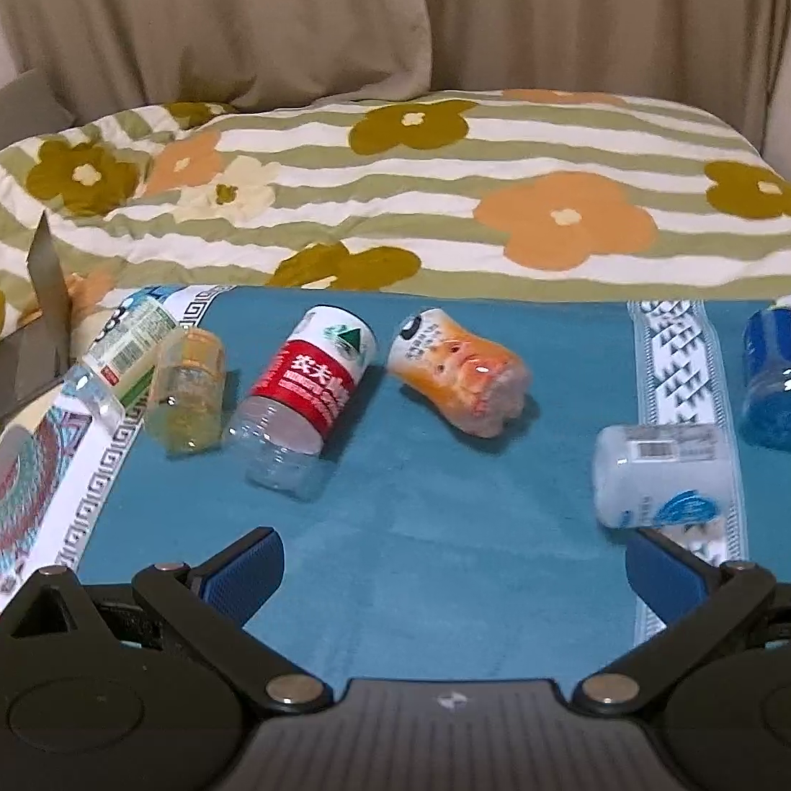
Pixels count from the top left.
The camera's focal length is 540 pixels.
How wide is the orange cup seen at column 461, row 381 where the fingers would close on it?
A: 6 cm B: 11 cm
A
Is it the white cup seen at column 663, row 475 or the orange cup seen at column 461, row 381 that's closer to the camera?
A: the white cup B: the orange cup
A
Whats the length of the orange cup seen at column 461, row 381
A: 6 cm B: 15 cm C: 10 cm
C
